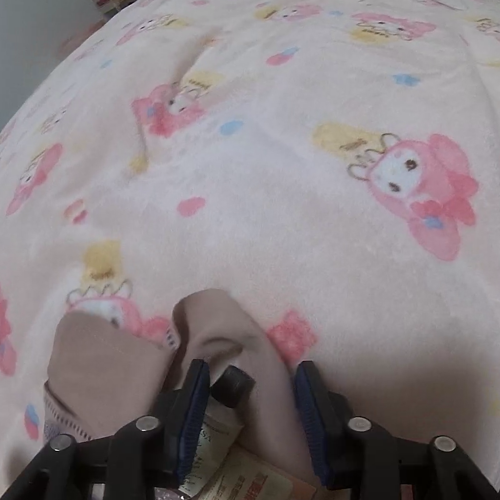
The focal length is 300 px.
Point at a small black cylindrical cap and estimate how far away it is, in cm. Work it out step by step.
Position in the image: (233, 385)
Opposite edges: (218, 377), (248, 399)
Size in pixels = sqrt((248 - 218)^2 + (399 - 377)^2) = 37 px
True size ≈ 1.5 cm
Distance = focal length * true size / size in pixels = 300 * 1.5 / 37 = 12.2 cm
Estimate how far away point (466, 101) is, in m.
0.133
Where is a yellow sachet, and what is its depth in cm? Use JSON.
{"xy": [255, 495], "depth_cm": 10.8}
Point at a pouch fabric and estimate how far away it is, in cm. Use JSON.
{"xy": [255, 342], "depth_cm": 12.0}
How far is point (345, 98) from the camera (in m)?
0.164
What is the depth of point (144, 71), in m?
0.228
